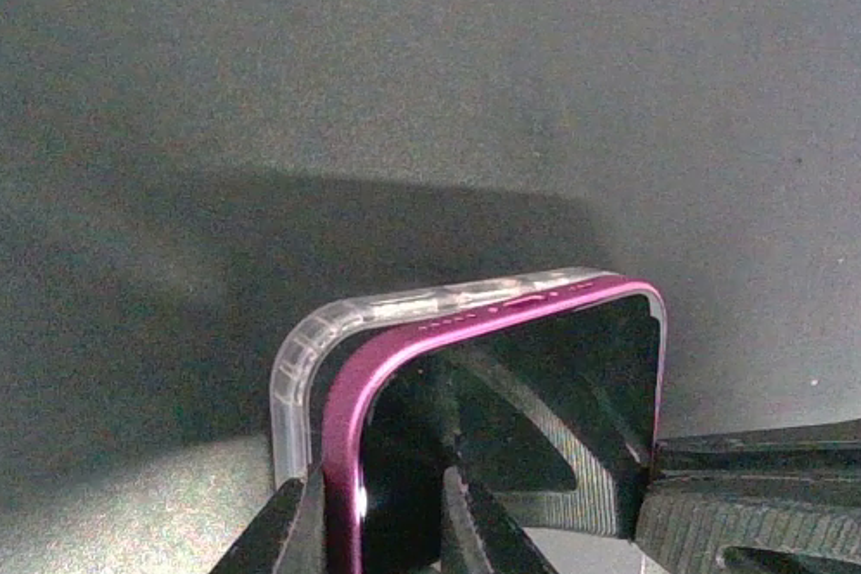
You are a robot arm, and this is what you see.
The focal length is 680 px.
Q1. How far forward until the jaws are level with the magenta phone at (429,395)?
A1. 9 millimetres or so.

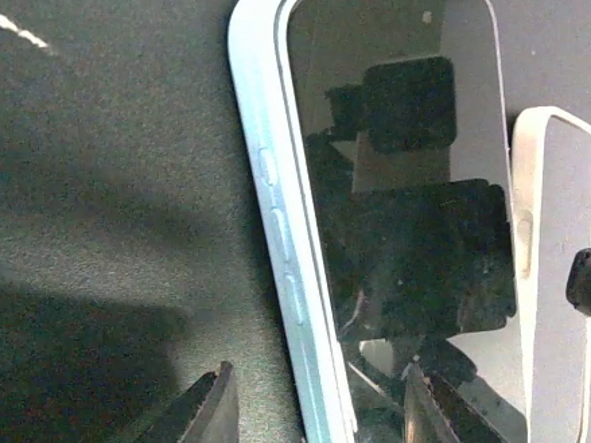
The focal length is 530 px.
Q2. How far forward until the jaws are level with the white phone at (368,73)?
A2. 48 millimetres or so.

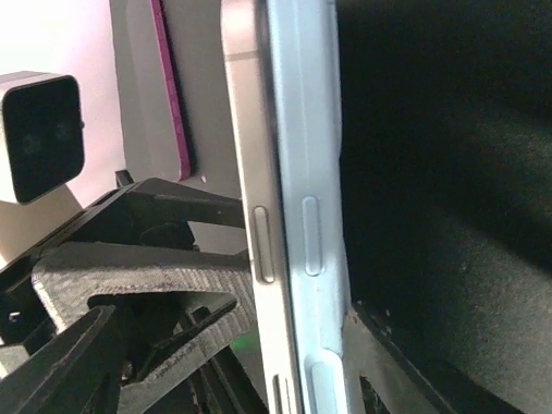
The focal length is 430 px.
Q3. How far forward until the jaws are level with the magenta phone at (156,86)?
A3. 233 millimetres or so.

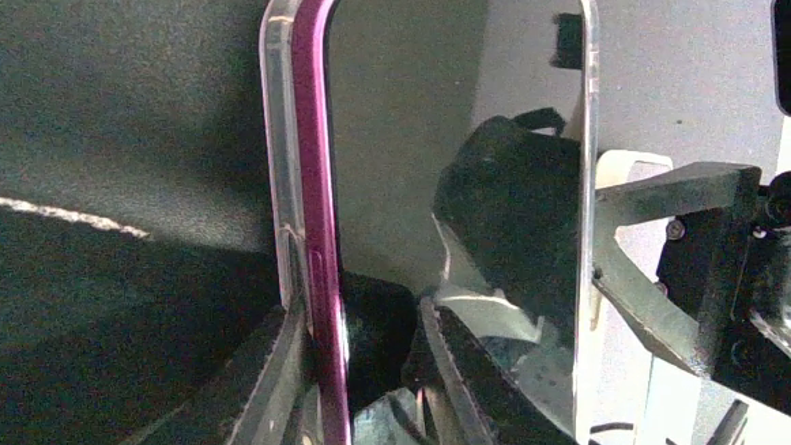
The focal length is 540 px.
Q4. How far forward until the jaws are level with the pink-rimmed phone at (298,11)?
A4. 16 millimetres or so.

